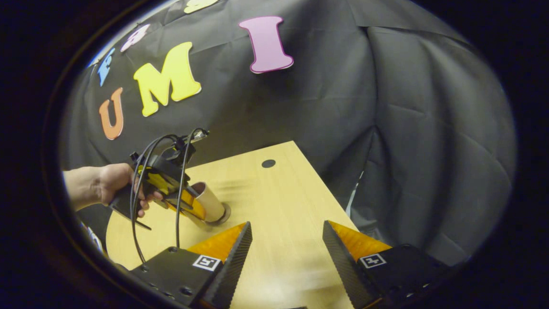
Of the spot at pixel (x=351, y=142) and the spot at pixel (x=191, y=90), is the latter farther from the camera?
No

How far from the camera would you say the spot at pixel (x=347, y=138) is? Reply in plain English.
The spot at pixel (x=347, y=138) is at a depth of 0.661 meters.

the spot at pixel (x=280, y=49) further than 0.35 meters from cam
Yes

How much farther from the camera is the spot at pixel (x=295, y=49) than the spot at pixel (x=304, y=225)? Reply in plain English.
The difference in camera distance, the spot at pixel (x=295, y=49) minus the spot at pixel (x=304, y=225), is 0.133 meters.

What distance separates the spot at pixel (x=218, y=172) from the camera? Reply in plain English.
The range from the camera to the spot at pixel (x=218, y=172) is 0.636 meters.

